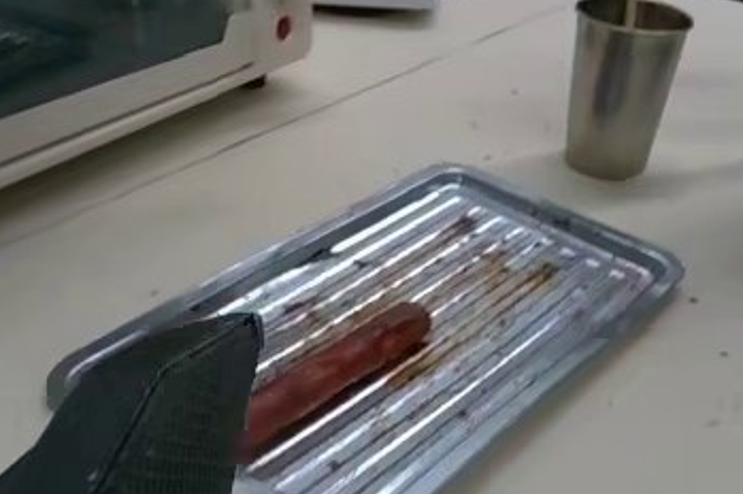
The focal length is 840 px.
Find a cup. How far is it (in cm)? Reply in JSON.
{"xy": [624, 64], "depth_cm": 41.4}
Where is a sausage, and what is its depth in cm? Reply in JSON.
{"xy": [303, 388], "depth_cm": 27.5}
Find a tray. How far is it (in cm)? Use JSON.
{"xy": [529, 288], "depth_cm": 34.6}
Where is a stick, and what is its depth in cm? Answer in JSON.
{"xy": [629, 22], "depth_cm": 44.4}
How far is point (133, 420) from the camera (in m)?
0.069
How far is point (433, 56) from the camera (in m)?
0.568
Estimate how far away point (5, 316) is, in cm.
31.0
